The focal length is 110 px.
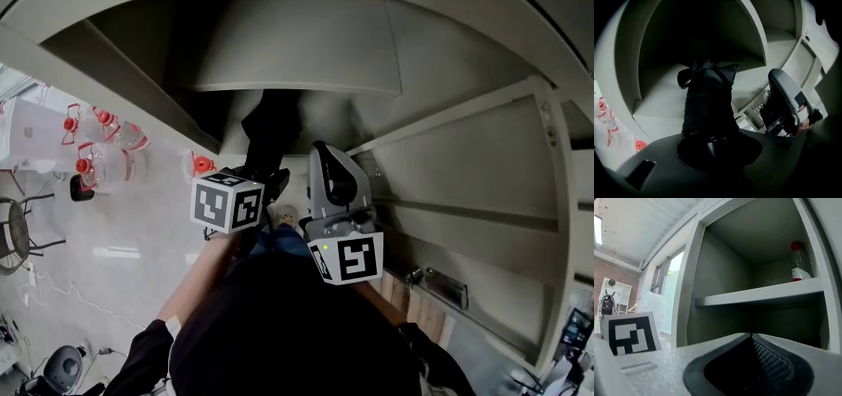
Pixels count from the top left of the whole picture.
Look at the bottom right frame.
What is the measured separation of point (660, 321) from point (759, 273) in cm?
116.8

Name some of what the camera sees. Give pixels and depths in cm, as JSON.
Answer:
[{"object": "red-capped bottle", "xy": [797, 270], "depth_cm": 26.4}]

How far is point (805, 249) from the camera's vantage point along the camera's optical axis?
28.3cm

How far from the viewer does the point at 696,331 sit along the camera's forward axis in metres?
0.268

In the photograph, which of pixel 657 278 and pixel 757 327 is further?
pixel 657 278

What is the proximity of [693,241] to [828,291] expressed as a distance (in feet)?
0.973

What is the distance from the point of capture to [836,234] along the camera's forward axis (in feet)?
0.143

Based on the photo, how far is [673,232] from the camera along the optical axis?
6.703 feet

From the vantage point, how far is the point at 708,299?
254 millimetres

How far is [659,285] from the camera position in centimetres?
278.4

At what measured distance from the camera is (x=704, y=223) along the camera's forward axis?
0.910 feet

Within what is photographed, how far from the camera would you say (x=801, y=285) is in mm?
116

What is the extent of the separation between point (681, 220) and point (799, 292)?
2.251 m

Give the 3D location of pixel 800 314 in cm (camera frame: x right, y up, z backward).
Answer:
(33.2, -8.6, -35.2)

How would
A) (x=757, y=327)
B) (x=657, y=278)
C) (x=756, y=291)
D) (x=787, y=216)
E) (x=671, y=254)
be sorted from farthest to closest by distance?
(x=657, y=278) > (x=671, y=254) > (x=757, y=327) > (x=787, y=216) > (x=756, y=291)

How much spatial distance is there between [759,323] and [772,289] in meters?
0.379

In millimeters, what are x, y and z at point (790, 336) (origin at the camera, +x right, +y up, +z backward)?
(291, -182, -375)

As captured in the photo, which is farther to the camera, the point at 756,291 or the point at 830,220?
the point at 756,291
